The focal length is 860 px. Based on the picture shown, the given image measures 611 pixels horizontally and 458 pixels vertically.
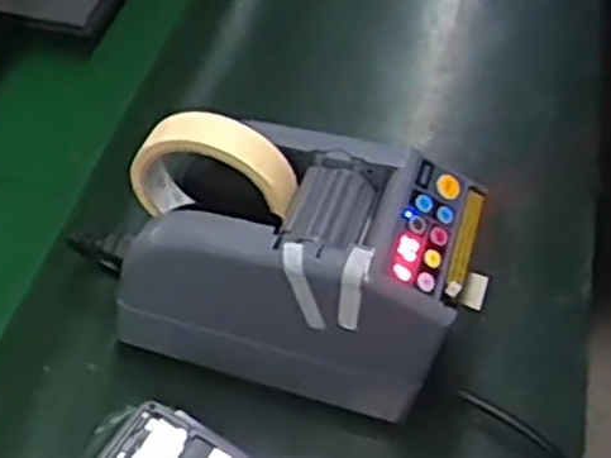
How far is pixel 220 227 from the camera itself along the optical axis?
18.93 inches

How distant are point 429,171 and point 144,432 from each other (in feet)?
0.707

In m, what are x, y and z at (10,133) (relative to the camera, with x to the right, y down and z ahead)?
(-0.242, -0.078, 0.716)

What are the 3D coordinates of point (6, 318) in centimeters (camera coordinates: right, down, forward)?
(-19.9, 6.0, 58.2)

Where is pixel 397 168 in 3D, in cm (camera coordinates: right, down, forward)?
(5.4, -3.5, 50.6)

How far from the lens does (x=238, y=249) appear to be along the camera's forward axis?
18.48 inches

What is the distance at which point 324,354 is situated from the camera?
0.511 meters

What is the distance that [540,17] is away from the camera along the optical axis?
873 millimetres

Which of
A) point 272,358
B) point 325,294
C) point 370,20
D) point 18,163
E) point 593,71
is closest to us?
point 325,294

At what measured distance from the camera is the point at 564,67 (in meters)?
0.879

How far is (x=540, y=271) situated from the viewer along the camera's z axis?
2.074 feet

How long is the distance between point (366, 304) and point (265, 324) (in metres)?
0.072

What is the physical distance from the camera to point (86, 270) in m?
0.611

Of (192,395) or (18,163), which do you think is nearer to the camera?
(192,395)

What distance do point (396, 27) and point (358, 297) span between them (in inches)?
16.05

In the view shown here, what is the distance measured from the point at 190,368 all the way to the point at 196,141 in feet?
0.552

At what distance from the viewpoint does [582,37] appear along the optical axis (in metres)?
0.886

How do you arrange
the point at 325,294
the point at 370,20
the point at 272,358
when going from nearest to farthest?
the point at 325,294 < the point at 272,358 < the point at 370,20

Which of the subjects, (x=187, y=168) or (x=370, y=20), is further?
(x=370, y=20)

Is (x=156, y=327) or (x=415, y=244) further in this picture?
(x=156, y=327)

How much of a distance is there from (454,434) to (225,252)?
0.200 m

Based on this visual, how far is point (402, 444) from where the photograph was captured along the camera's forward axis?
1.814ft

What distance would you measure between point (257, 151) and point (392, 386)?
0.161 meters
